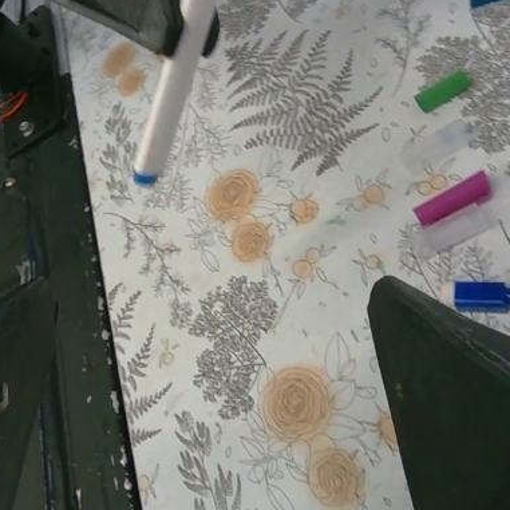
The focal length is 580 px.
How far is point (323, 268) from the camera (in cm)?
33.9
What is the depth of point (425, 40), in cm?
37.2
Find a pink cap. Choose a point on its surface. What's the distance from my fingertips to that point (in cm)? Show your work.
Where the fingertips would meet: pixel (212, 288), depth ≈ 14.9 cm
Pink cap: pixel (467, 193), depth ≈ 30.4 cm
Forward = object depth - fingertip depth = 30.4 - 14.9 = 15.5 cm
Right of the fingertips ≈ 13.4 cm
Down from the fingertips ≈ -3.1 cm
Straight-line distance = √(forward² + right² + down²) = √(15.5² + 13.4² + (-3.1)²) = 20.7 cm
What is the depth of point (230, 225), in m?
0.386
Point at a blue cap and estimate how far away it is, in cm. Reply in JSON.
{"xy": [479, 296], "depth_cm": 27.8}
